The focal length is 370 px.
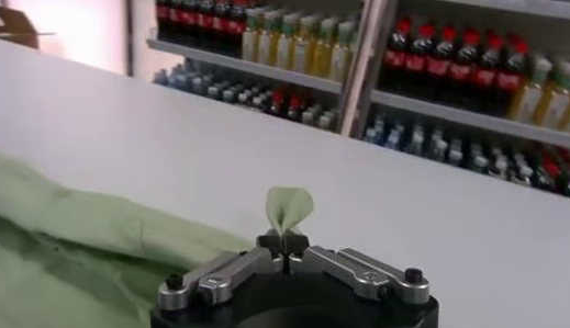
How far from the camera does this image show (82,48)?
250.6 centimetres

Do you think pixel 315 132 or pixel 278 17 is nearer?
pixel 315 132

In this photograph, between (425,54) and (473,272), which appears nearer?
(473,272)

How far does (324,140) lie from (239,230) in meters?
0.291

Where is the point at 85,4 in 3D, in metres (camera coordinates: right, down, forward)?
(-1.327, -1.055, 2.351)

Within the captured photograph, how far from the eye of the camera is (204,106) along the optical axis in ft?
2.271

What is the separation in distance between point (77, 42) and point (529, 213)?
2.841 m

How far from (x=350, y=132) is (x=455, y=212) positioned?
2.759 feet

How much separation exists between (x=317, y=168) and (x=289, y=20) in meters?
0.948

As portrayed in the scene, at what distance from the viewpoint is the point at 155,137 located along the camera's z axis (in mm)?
550

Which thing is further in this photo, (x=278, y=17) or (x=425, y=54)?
(x=278, y=17)

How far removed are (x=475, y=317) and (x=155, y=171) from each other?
383 millimetres

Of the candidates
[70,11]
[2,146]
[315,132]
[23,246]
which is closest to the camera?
[23,246]

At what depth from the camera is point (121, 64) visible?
2.421 meters

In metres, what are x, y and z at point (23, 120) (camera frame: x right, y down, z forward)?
(-0.399, -0.067, 0.538)

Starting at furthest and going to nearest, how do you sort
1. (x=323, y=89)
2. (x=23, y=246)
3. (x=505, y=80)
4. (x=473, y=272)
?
(x=323, y=89)
(x=505, y=80)
(x=473, y=272)
(x=23, y=246)

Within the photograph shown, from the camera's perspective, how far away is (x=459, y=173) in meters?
0.591

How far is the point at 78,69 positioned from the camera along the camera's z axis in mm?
780

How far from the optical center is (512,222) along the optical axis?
484mm

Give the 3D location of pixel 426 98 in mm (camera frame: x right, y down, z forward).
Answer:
(482, -225, 1256)

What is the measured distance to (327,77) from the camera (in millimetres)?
1348

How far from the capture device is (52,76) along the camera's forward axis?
0.723m

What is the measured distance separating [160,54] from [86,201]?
2.120 m
